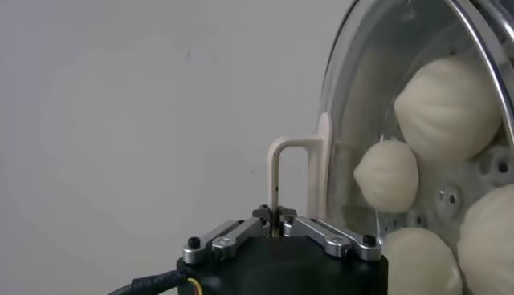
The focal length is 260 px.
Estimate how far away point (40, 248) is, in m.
0.57
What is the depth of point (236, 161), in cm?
54.1
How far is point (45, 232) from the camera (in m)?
0.56
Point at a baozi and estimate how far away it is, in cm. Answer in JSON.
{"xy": [386, 170], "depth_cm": 26.0}
